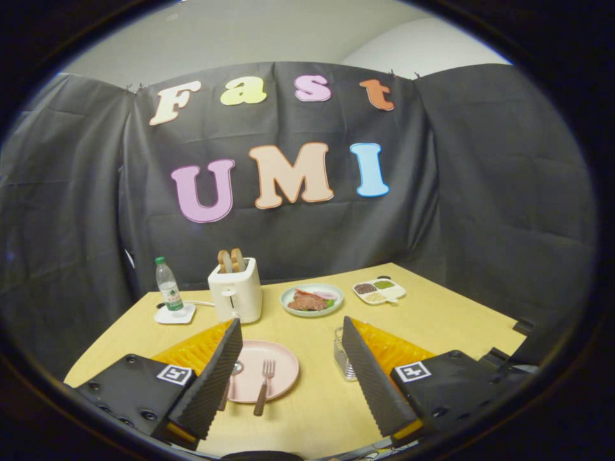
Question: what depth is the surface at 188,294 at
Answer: I'd say 0.731 meters.

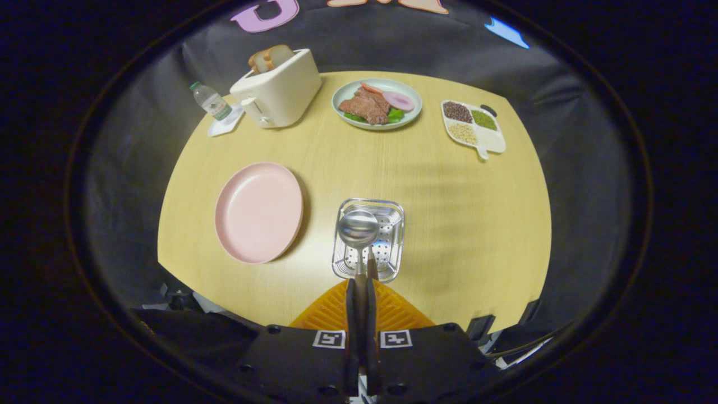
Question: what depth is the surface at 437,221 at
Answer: I'd say 0.298 meters.

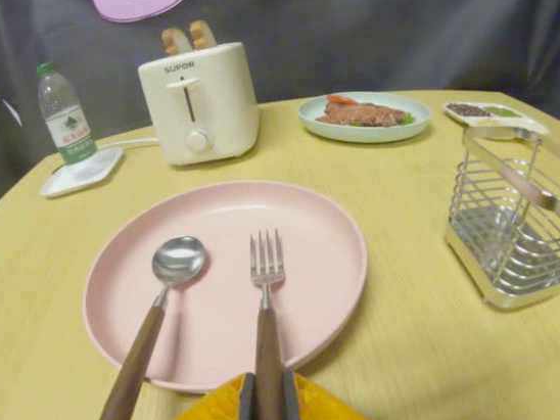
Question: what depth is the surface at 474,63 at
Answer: I'd say 0.668 meters.

